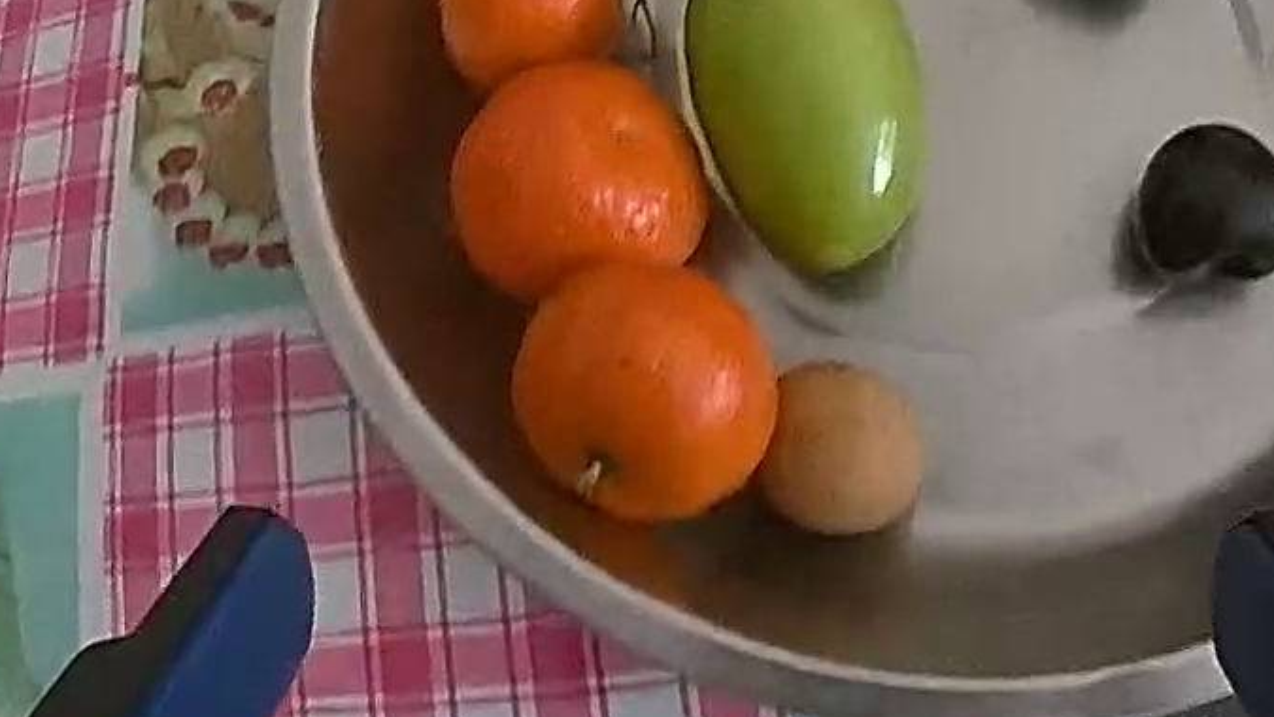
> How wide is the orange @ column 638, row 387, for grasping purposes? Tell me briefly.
3.6 cm or so.
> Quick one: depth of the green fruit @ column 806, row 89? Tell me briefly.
Maybe 16.8 cm.
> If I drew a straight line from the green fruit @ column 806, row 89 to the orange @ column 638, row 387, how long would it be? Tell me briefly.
Around 5.1 cm.
